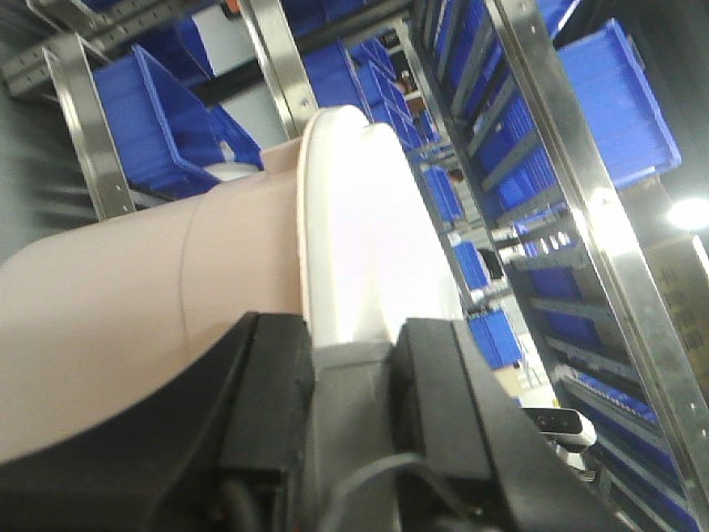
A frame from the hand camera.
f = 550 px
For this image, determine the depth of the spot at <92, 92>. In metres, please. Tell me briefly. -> Looks like 1.381 m.
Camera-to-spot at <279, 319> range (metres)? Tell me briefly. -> 0.109 m, roughly.
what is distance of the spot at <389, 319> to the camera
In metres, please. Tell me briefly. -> The spot at <389, 319> sits about 0.124 m away.
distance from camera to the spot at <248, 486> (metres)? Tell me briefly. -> Its depth is about 0.073 m.
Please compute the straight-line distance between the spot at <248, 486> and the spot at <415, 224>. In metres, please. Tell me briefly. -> 0.132 m or so.
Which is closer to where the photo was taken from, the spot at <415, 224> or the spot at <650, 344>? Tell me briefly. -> The spot at <415, 224> sits closer.
